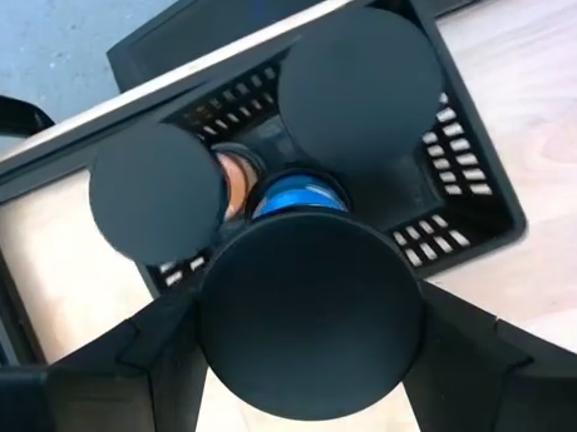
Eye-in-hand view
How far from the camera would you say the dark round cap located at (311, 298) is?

Depth: 8.3 cm.

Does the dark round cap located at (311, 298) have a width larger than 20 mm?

Yes.

